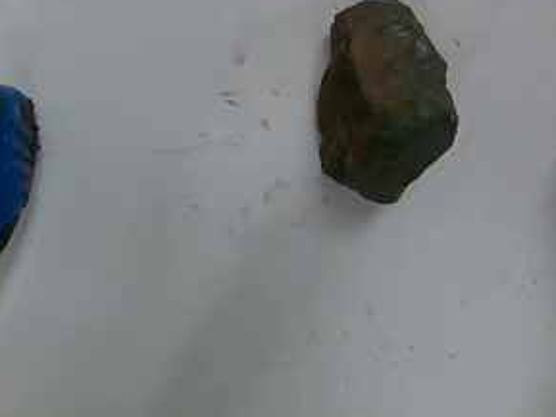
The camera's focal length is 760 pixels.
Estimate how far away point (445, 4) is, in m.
0.12
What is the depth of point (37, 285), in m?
0.12
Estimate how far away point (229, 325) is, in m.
0.12
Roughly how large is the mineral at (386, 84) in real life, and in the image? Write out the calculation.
Actual size ≈ 3.0 cm
Endpoints: (386, 0), (386, 202)
Apparent size = 202 - 0 = 202 px
